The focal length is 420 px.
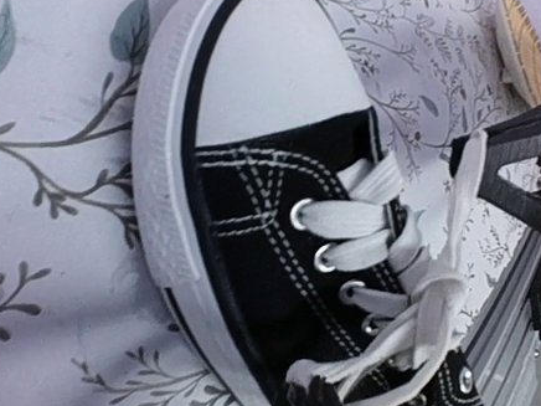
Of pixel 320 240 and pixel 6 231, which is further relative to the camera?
pixel 320 240

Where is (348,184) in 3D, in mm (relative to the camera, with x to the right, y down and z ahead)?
(23, -5, 124)

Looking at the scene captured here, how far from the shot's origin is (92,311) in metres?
0.11

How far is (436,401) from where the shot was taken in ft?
0.43

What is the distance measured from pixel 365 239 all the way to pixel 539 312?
37.5 cm

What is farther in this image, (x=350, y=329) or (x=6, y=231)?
(x=350, y=329)

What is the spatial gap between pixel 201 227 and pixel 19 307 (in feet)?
0.18

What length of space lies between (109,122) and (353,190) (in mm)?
76

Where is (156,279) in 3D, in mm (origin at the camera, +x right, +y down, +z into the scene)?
(-31, 21, 113)

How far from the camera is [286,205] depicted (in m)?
0.12

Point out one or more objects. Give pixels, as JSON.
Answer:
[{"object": "laces", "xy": [403, 308]}]

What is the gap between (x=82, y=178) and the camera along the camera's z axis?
112 mm

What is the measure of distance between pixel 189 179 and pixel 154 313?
0.150 ft

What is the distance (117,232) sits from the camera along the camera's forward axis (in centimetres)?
11.8

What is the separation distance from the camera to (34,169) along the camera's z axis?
0.10 m

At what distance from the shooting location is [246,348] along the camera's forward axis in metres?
0.11

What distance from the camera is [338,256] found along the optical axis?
4.79 inches

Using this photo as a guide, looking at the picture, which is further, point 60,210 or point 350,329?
point 350,329
